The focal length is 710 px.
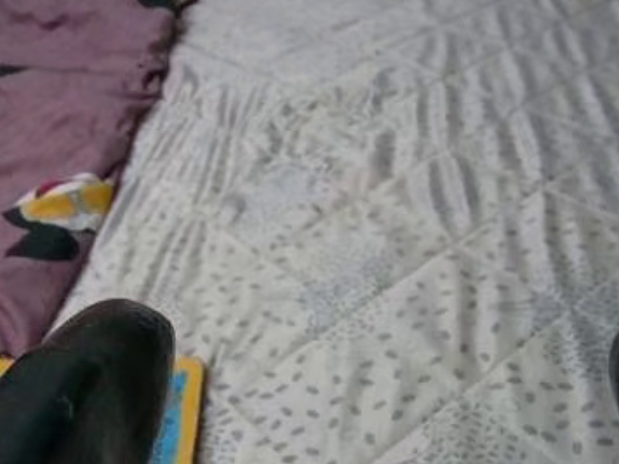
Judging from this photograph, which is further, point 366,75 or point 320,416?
point 366,75

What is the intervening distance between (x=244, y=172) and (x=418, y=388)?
0.288m

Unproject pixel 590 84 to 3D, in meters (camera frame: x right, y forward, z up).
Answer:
(0.259, 0.652, 0.136)

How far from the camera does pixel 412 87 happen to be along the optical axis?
69.5 centimetres

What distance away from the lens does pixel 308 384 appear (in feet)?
1.365

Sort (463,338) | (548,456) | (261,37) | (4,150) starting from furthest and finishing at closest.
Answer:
1. (261,37)
2. (4,150)
3. (463,338)
4. (548,456)

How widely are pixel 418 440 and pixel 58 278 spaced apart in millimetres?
294

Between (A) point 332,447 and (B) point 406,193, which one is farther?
(B) point 406,193

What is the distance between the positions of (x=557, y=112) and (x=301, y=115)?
23.4 cm

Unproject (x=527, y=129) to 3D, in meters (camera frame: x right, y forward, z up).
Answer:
(0.187, 0.606, 0.088)

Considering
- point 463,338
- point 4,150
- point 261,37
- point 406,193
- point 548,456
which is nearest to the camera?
point 548,456

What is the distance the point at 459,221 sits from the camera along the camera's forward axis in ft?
1.694

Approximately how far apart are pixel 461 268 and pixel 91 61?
0.518 metres

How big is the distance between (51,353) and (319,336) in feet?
1.226

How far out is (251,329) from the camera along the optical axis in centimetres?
46.3

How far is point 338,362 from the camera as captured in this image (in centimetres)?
42.6

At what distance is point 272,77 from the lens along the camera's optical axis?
75.9cm

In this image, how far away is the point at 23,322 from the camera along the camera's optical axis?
1.583 feet

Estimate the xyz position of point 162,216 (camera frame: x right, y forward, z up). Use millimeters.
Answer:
(-119, 587, 12)

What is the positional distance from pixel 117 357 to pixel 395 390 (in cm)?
33.6

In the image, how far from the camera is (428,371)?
40.8cm

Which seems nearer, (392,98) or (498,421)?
(498,421)

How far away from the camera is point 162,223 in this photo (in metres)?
0.580
